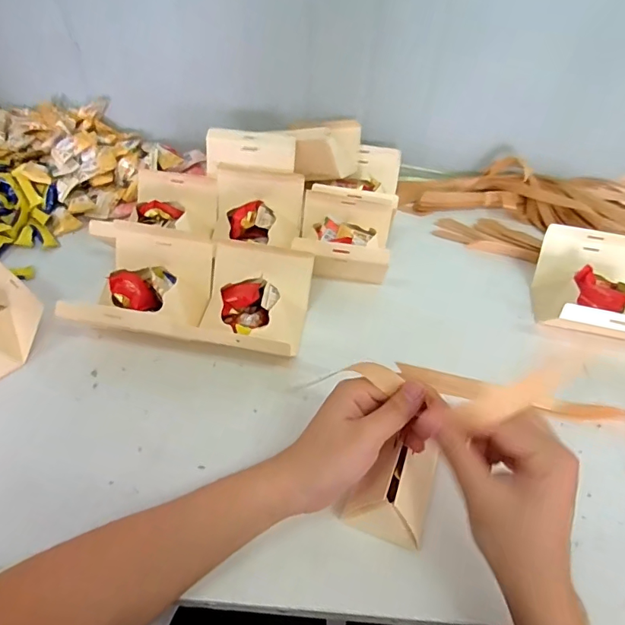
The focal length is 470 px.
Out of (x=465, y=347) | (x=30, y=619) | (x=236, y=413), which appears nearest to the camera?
(x=30, y=619)

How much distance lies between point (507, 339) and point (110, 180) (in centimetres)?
63.6

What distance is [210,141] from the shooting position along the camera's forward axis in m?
0.661

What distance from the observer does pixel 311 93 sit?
0.777 m

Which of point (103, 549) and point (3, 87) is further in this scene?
point (3, 87)

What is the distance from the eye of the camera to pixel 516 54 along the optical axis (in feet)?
2.395

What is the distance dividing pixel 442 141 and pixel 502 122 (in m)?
0.103

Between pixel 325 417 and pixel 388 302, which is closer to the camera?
pixel 325 417

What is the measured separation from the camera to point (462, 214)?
30.81 inches

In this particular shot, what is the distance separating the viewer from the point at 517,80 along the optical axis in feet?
2.471

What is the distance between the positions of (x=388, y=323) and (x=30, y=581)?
1.469 feet

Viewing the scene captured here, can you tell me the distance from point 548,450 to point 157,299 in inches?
17.12

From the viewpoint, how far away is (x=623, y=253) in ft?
2.050

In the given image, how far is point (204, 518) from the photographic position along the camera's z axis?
0.349m

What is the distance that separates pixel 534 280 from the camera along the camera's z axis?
0.660 m

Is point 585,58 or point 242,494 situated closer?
point 242,494

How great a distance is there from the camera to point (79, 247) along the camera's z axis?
0.686 meters

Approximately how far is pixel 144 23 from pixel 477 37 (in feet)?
1.695

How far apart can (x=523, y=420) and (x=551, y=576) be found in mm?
101

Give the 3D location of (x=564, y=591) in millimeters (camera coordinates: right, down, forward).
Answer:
(168, 186, 311)

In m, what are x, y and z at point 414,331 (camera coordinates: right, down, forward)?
(0.132, 0.024, 0.606)

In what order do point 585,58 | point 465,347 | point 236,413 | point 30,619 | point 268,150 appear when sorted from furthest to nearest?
point 585,58 → point 268,150 → point 465,347 → point 236,413 → point 30,619

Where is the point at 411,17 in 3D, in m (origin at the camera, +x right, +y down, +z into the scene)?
(0.146, -0.434, 0.689)
